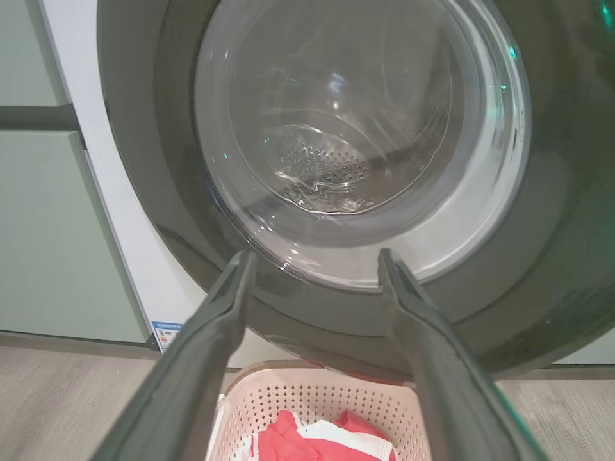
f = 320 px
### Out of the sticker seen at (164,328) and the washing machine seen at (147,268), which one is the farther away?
The sticker, by depth.

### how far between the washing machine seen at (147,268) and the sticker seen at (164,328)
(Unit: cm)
I get 13.7 cm.

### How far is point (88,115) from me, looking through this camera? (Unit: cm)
About 35.8 cm.

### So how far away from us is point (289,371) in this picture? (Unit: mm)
Roughly 486 mm from the viewpoint.

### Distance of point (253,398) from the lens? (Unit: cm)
Maybe 49.0 cm.

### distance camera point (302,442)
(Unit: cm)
About 43.2 cm.

